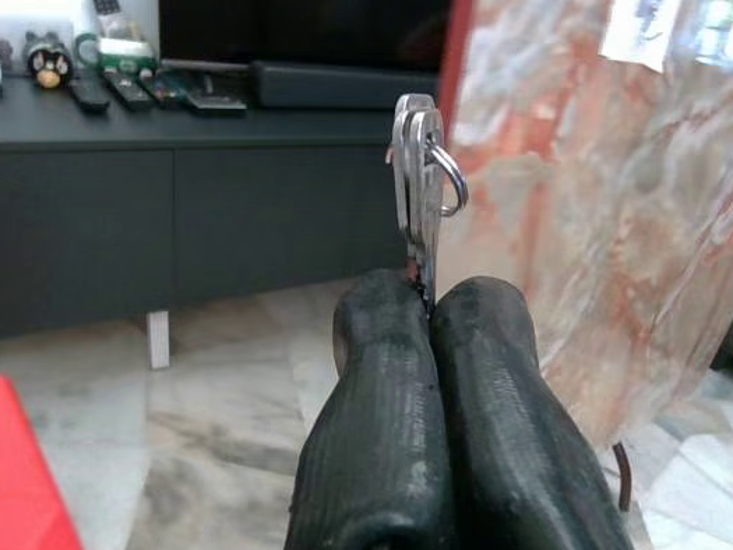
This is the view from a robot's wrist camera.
In camera coordinates, pixel (154, 462) has a depth of 1.049m.
Ranking pixel (187, 461) and pixel (631, 360) by depth, the farther comes out as pixel (187, 461).
Out of pixel (571, 432) and pixel (571, 134), the one further from the camera is pixel (571, 134).
Pixel (243, 451) has a depth from the camera of 1.104m.
The distance from the camera to pixel (80, 279) comes out to 0.960m.
